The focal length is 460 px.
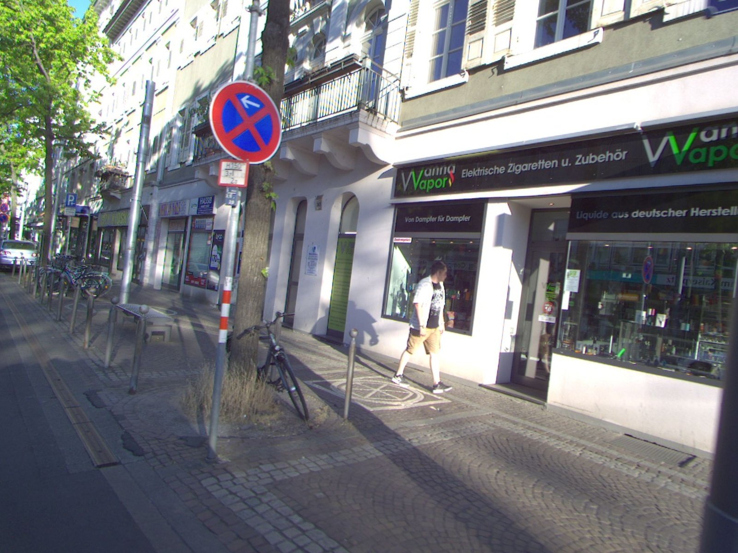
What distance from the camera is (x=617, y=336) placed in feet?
32.7

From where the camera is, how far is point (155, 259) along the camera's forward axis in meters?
20.9

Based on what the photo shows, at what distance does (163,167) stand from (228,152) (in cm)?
1985

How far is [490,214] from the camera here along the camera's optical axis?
24.2 feet

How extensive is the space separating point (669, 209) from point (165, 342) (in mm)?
8091

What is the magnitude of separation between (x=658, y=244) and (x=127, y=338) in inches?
348

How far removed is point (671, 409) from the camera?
513cm

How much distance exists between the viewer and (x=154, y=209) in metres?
21.3

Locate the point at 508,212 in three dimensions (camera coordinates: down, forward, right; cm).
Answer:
(-98, 716, 222)

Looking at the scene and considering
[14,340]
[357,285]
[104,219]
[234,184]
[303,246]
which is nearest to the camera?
[14,340]

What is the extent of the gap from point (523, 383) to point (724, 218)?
3723 millimetres

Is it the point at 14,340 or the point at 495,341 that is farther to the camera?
the point at 14,340

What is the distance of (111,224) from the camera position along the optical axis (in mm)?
26188

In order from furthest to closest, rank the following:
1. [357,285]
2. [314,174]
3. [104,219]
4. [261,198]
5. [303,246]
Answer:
[104,219] > [303,246] > [314,174] > [357,285] > [261,198]

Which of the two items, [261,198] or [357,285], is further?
[357,285]

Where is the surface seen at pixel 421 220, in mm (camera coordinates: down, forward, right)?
(-1026, 8554, 993)

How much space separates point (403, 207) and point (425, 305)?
2872 millimetres

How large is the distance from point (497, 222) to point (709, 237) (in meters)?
2.90

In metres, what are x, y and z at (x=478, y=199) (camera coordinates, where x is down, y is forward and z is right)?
(-1.23, 7.52, 1.82)

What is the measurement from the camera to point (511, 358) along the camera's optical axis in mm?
7562

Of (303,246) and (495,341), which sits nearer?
(495,341)

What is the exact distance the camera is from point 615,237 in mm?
5776

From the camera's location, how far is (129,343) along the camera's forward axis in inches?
315
